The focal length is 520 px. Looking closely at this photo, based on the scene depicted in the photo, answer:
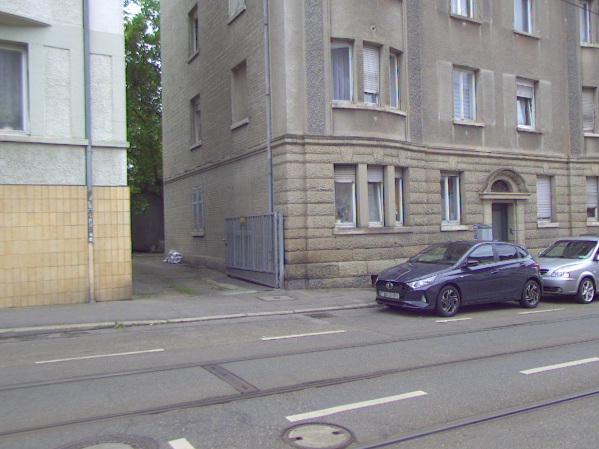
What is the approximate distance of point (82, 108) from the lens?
417 inches

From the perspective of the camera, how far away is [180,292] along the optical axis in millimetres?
12273

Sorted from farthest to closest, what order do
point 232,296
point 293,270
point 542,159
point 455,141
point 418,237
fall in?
point 542,159
point 455,141
point 418,237
point 293,270
point 232,296

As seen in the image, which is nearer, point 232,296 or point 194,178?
point 232,296

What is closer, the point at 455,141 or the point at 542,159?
the point at 455,141

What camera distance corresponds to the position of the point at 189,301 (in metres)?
10.9

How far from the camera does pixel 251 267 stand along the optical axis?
48.3 feet

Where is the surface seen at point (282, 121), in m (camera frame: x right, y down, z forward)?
(-0.43, -2.54, 13.46)

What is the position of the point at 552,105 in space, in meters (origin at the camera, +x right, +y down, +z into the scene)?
(9.27, -4.20, 18.80)

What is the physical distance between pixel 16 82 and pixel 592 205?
19053 millimetres

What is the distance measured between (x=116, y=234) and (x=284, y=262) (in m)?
4.24

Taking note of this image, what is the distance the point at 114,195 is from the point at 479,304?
8.02 metres

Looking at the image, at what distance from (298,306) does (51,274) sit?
189 inches

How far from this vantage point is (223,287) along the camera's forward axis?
1342cm

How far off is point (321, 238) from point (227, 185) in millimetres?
4492

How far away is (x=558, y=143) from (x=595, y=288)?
21.1 feet

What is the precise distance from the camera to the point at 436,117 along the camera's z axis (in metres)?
15.9

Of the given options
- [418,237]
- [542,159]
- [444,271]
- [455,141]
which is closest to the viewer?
[444,271]

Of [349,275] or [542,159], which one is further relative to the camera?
[542,159]

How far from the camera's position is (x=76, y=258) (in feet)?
34.4

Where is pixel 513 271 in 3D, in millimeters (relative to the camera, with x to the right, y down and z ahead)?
(4608, 978, 11129)

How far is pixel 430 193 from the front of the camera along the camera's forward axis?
51.5 feet

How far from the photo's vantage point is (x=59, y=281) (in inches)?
407
